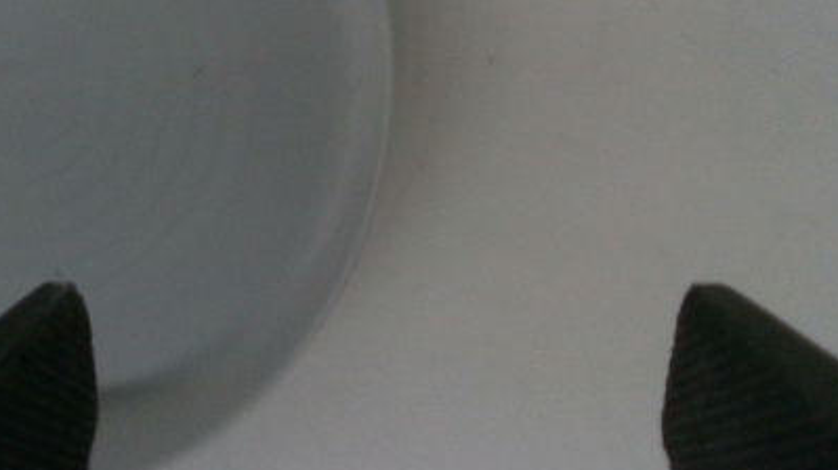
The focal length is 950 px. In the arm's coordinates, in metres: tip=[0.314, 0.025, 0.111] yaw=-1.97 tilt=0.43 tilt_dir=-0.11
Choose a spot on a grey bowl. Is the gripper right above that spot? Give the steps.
Grey bowl: pixel (15, 63)
Spot straight below the gripper: (410, 278)
Gap right in the picture ≈ -0.096 m
Gap up in the picture ≈ 0.051 m
Picture right, in the arm's axes = (cos(yaw), sin(yaw)) = (cos(-1.97), sin(-1.97)) = (-0.389, -0.921)
Picture up, in the arm's axes = (-sin(yaw), cos(yaw)) = (0.921, -0.389)
Move = gap right * picture right + gap up * picture up = -0.096 * (-0.389, -0.921) + 0.051 * (0.921, -0.389) = (0.084, 0.069) m
Goal = tip + move = (0.314, 0.025) + (0.084, 0.069) = (0.398, 0.094) m
Length of the move = sqrt(0.084^2 + 0.069^2) = 0.109 m
Lined up (within 0.02 m)? 0.109 >= 0.02, so no
